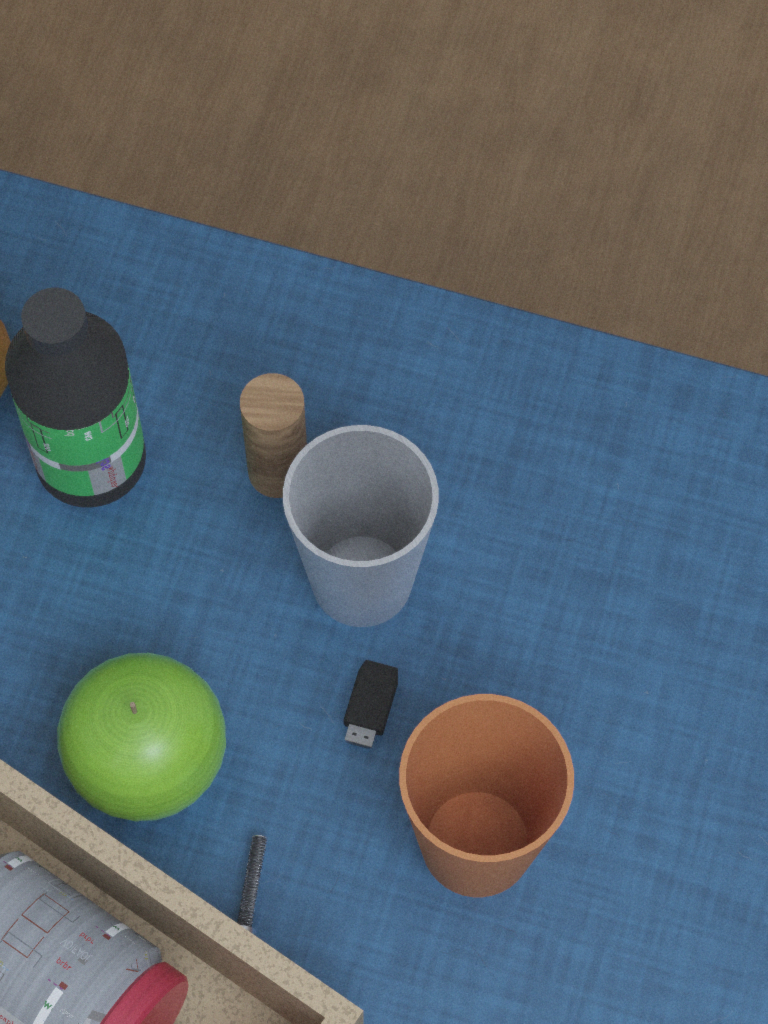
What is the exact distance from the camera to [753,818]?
1.142 metres

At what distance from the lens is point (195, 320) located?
1255 millimetres

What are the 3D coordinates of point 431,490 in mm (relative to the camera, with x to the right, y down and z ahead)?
(23, -10, 1099)

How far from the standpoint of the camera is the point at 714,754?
1.155m

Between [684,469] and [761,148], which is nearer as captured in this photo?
[684,469]

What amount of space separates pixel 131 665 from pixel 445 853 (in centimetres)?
18.3

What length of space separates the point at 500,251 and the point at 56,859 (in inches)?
38.75

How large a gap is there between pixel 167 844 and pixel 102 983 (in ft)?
0.412

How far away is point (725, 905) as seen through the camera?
3.687 feet

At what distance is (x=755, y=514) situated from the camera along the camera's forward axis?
120.9 cm

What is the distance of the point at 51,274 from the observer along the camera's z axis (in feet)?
4.156

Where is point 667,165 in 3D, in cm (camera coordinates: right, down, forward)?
(25.0, -30.6, 202.7)

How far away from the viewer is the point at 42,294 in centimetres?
108.4

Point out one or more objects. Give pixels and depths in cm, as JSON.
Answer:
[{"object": "cylinder", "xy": [272, 430], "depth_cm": 113.8}]

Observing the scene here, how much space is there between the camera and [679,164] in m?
2.027

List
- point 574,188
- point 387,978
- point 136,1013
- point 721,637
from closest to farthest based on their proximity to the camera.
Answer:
point 136,1013, point 387,978, point 721,637, point 574,188

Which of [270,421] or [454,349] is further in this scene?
[454,349]

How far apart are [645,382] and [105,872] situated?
0.399 m
